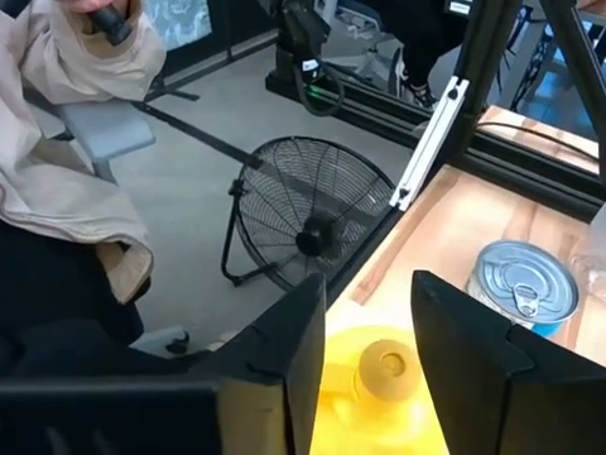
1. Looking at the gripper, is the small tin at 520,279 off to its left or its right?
The small tin at 520,279? right.
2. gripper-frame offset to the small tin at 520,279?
Go 5.6 inches to the right, 4.3 inches down and 8.2 inches forward.
